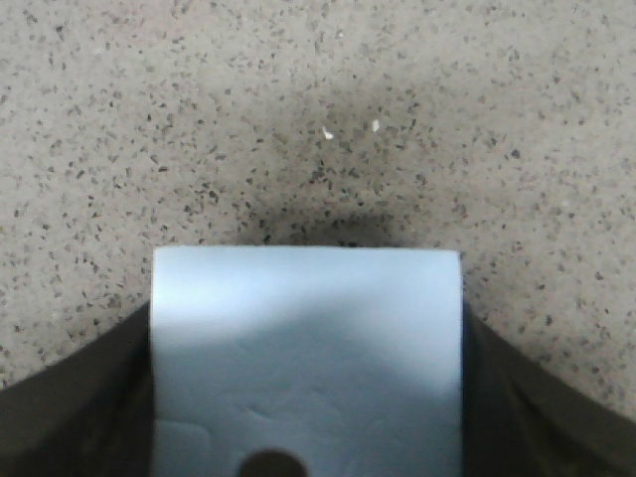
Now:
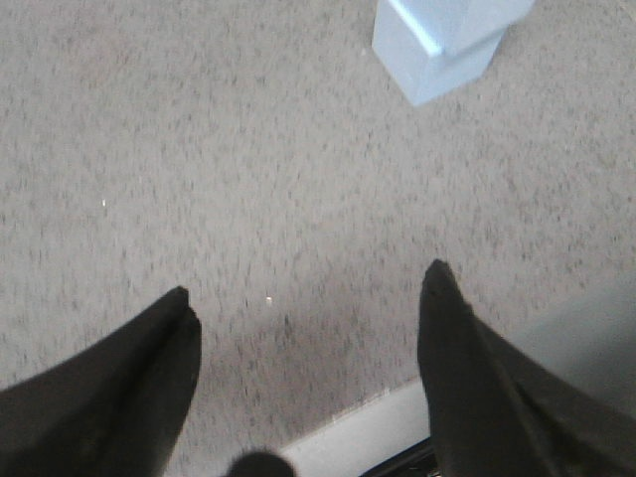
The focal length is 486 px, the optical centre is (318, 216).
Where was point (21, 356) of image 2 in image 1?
out of view
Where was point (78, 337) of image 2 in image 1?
out of view
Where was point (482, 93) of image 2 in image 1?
out of view
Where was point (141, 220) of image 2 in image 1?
out of view
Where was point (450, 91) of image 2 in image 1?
out of view
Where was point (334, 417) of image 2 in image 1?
out of view
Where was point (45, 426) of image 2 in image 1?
on the gripper
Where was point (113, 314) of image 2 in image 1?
out of view
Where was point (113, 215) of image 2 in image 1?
out of view
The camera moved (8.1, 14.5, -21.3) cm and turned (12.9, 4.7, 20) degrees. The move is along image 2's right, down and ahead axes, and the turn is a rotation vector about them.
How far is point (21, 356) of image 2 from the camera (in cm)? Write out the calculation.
Same point in image 1: out of view, so can't triangulate
Estimated depth ≈ 28.6 cm
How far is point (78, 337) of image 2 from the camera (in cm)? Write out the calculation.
Same point in image 1: out of view, so can't triangulate
Estimated depth ≈ 29.0 cm
